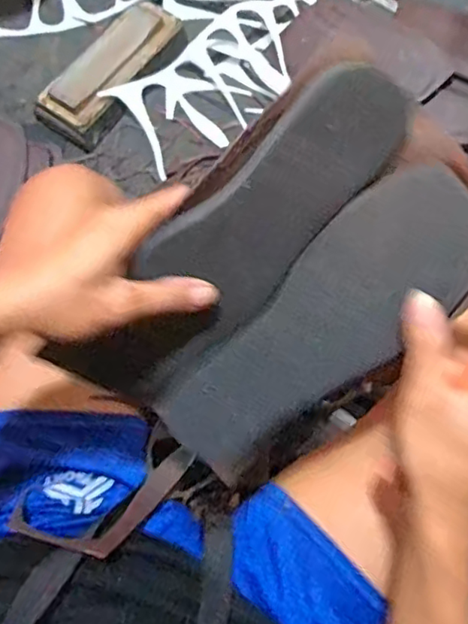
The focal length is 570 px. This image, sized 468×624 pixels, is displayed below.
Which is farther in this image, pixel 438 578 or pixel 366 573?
pixel 366 573

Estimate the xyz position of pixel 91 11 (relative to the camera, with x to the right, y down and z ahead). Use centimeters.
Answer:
(-23.1, -48.7, 88.4)

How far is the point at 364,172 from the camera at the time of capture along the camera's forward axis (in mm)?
348

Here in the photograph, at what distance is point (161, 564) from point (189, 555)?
0.025 m

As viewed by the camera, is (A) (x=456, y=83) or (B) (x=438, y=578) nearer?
(B) (x=438, y=578)

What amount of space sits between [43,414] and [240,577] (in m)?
0.210

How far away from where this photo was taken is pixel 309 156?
0.339 metres

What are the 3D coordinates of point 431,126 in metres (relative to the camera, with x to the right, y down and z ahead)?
(0.122, -0.114, 0.334)

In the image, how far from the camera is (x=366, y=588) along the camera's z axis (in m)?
0.456

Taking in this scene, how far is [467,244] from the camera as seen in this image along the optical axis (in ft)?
1.162

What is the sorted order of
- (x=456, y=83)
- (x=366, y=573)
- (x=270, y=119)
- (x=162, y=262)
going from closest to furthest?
(x=270, y=119), (x=162, y=262), (x=366, y=573), (x=456, y=83)

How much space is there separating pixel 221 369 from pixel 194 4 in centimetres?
71.7

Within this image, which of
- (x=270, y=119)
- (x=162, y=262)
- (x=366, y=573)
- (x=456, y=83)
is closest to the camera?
(x=270, y=119)

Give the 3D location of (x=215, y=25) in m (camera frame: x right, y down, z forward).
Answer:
(-0.027, -0.421, 0.797)

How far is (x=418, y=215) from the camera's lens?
35.7 centimetres

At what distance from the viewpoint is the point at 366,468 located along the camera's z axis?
0.489 metres

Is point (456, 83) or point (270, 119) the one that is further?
point (456, 83)

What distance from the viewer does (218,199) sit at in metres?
0.342

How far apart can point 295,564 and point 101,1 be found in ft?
2.791

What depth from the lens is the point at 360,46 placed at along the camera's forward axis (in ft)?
2.557

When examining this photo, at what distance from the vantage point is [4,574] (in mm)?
443

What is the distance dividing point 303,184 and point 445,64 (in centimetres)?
55.4

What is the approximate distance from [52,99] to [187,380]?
0.556 m
